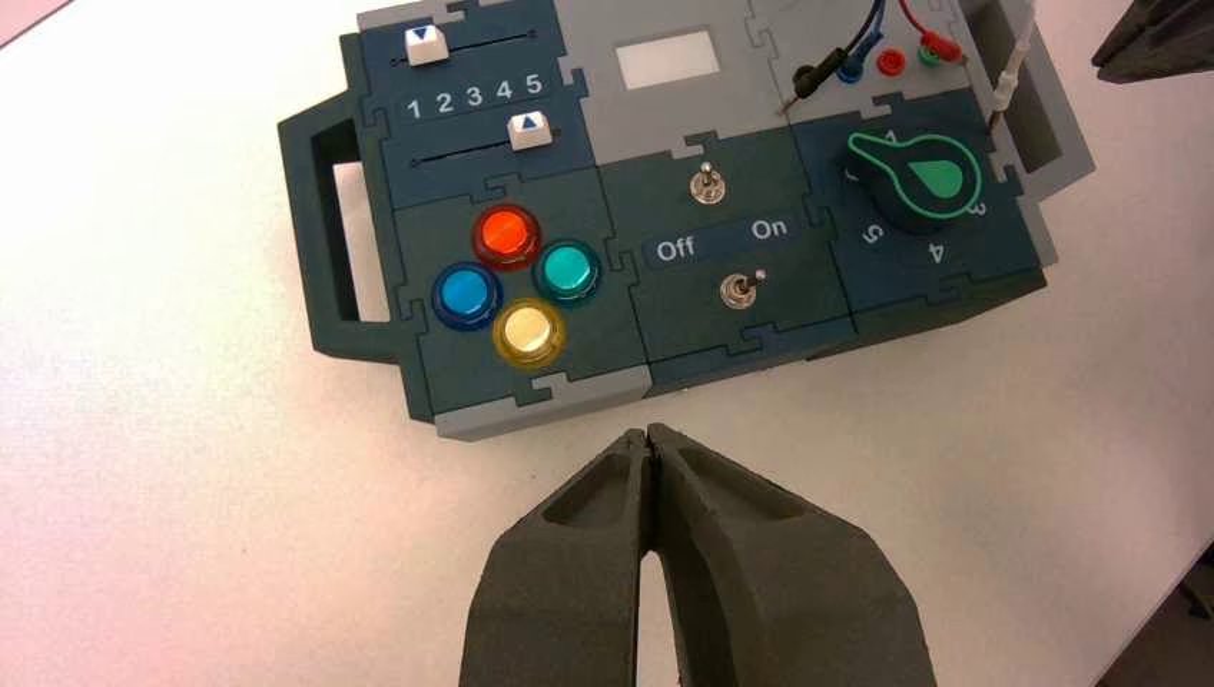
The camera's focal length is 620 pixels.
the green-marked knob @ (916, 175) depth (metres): 0.28
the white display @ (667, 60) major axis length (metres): 0.05
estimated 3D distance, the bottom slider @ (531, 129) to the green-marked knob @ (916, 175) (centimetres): 18
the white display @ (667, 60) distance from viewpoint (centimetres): 31
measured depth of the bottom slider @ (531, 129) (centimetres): 28
